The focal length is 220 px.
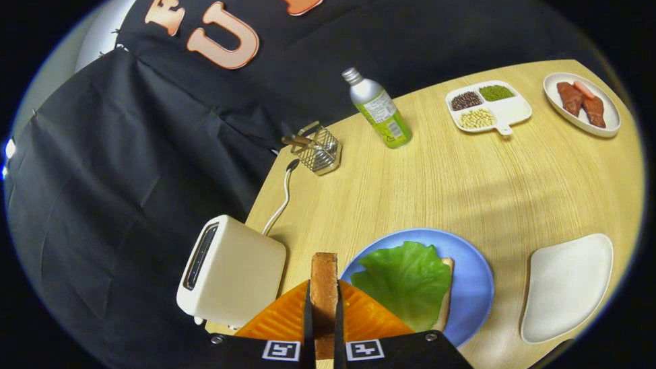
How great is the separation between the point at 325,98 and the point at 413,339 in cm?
81.7

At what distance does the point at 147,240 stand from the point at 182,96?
2.615 ft

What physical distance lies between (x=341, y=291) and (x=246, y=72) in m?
0.888

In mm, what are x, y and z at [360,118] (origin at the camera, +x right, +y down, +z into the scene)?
(97, -224, 626)

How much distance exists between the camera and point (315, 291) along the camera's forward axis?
0.379ft

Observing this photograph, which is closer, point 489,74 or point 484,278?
point 484,278

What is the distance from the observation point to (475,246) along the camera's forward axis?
222 millimetres

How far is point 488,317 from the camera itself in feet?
0.490

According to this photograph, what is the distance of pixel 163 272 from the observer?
676 millimetres

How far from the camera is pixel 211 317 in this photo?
25.0 centimetres

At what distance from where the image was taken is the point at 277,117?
0.952 meters

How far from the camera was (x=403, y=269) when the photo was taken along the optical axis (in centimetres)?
23.9

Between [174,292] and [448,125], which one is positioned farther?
[174,292]

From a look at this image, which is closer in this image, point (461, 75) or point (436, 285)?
point (436, 285)

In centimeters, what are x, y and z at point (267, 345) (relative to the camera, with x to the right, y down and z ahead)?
(-2.3, 6.8, 5.9)

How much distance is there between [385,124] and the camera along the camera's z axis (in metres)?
0.383

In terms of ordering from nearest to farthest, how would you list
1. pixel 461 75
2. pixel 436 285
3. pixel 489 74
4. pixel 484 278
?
pixel 484 278
pixel 436 285
pixel 489 74
pixel 461 75

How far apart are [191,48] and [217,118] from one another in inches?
17.69

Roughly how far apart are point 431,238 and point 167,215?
0.983m

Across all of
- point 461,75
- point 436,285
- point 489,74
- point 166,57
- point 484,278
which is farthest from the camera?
point 166,57

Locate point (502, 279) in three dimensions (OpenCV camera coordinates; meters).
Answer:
(0.200, 0.121, 0.169)

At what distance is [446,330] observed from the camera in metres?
0.165

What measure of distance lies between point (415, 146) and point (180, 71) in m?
1.071
